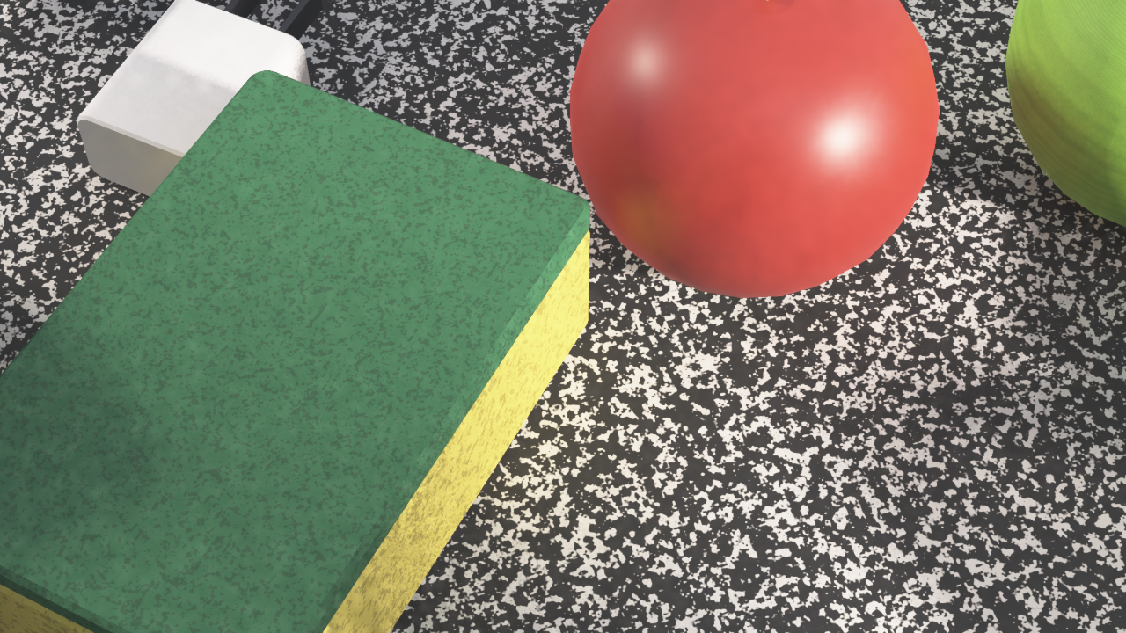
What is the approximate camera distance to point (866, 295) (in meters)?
0.369

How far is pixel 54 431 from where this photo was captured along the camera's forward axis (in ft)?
1.016

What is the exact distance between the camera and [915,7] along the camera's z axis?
0.413 meters

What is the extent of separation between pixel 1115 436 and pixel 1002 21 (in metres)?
0.103

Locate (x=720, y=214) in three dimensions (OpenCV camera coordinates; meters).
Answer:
(0.026, -0.017, 0.329)

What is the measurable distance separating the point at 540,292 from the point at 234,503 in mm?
63

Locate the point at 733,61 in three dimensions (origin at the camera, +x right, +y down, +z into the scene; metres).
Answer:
(0.028, -0.042, 0.324)

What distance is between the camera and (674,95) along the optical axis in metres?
0.326

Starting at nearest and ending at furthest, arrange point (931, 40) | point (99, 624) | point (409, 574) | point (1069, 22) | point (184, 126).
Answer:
point (99, 624) → point (409, 574) → point (1069, 22) → point (184, 126) → point (931, 40)

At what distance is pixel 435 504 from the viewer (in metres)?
0.321

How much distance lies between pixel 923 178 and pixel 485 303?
8.3 cm

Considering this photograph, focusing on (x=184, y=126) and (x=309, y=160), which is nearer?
(x=309, y=160)

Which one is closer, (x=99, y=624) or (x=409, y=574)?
(x=99, y=624)

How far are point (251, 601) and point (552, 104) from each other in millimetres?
142

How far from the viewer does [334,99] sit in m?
0.351

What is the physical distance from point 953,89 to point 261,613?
18.8 cm

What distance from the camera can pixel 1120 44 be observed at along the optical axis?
338 millimetres

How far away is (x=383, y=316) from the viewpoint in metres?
0.323

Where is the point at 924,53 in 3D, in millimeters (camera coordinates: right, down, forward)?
(63, -46, 344)

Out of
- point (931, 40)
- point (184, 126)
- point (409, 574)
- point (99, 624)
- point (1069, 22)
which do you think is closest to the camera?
point (99, 624)

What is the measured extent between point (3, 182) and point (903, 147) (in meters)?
0.176

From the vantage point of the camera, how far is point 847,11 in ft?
1.084
